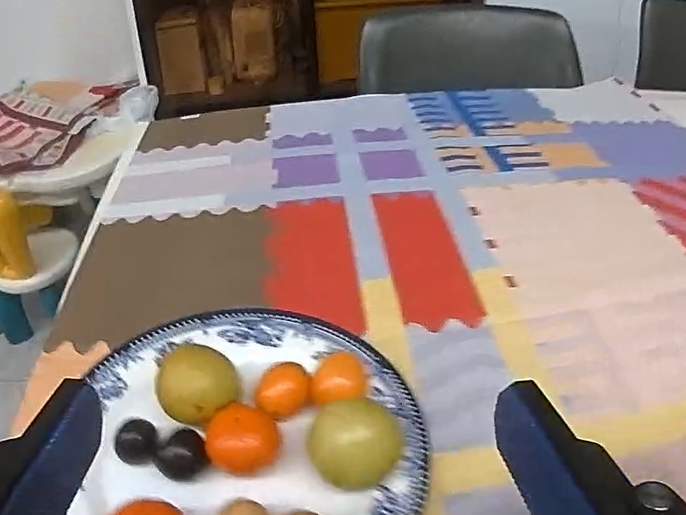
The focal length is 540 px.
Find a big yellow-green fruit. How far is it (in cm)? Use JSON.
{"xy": [195, 380], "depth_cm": 27.7}
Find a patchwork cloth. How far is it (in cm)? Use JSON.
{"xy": [554, 239], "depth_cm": 42.0}
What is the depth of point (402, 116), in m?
0.642
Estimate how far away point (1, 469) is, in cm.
7.6
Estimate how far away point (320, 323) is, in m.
0.345
